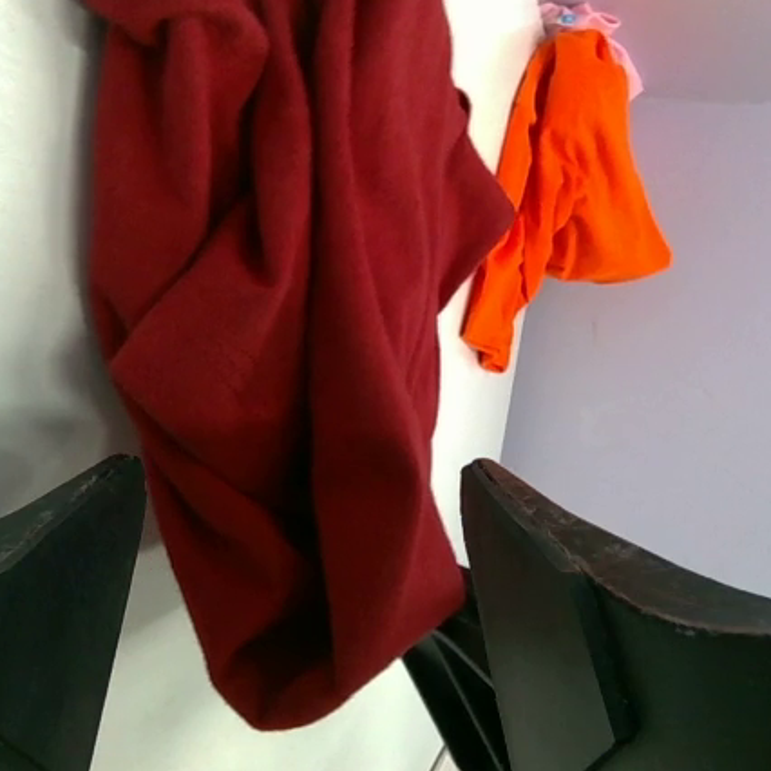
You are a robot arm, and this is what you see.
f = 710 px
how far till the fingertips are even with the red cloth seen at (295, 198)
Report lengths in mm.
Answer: 52
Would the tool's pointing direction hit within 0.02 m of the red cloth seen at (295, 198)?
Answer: no
